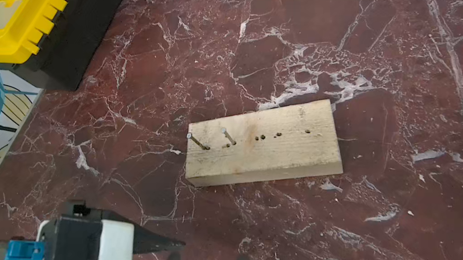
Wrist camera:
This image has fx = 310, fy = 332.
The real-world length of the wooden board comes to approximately 19.9 cm.
